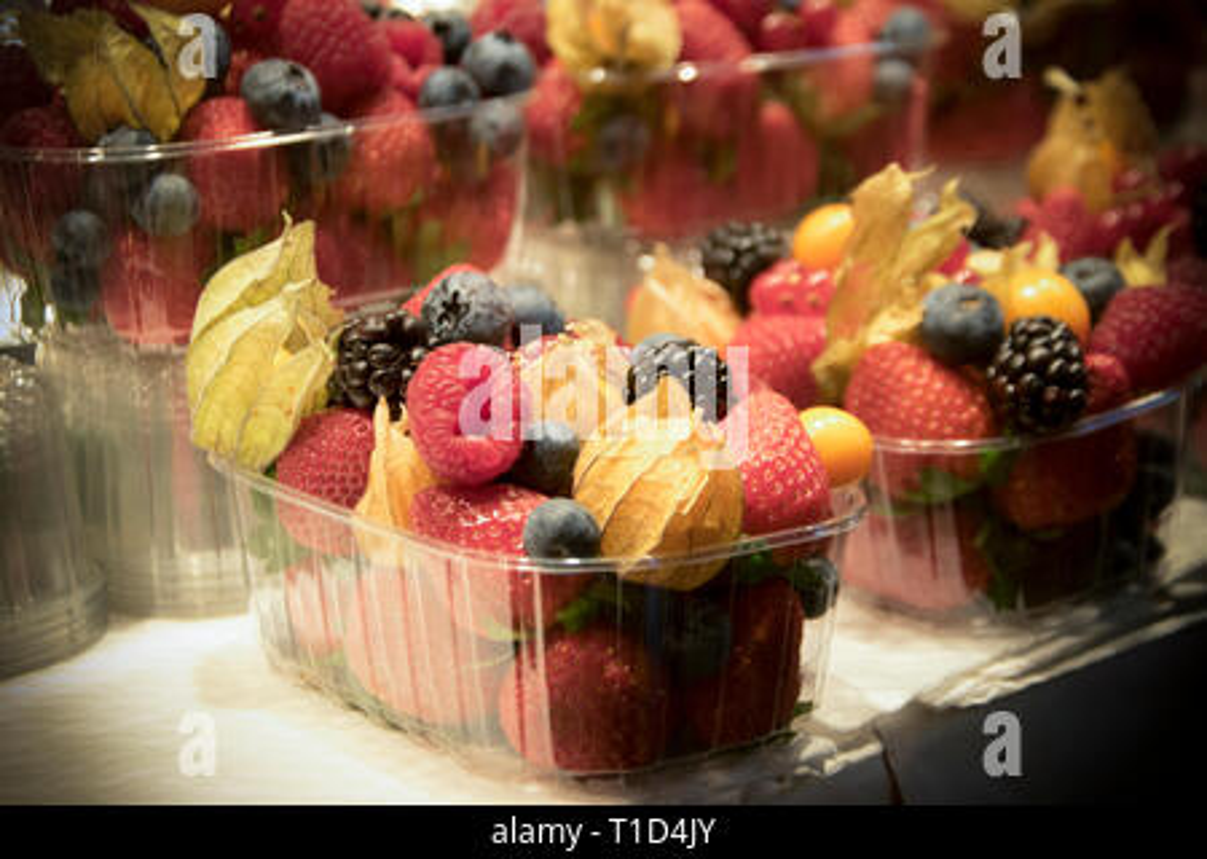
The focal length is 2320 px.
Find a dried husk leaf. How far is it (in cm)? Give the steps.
Location: (886, 272)
Edges: (824, 398), (953, 181)
Size in pixels = √((953 - 824)² + (398 - 181)²) = 252 px
Real size ≈ 6.0 cm
Depth = focal length × real size / size in pixels = 2320 × 6.0 / 252 = 55.2 cm
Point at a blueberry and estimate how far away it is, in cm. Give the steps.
Location: (468, 310)
Edges: (425, 307), (510, 315)
Size in pixels = √((510 - 425)² + (315 - 307)²) = 85 px
Real size ≈ 1.8 cm
Depth = focal length × real size / size in pixels = 2320 × 1.8 / 85 = 49.1 cm
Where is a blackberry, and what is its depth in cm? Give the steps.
Location: (1039, 377)
Edges: (1036, 430), (1042, 318)
Size in pixels = √((1042 - 1036)² + (430 - 318)²) = 112 px
Real size ≈ 2.5 cm
Depth = focal length × real size / size in pixels = 2320 × 2.5 / 112 = 51.8 cm
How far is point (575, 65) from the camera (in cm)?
63.1
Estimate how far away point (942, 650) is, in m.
0.53
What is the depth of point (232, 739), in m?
0.49
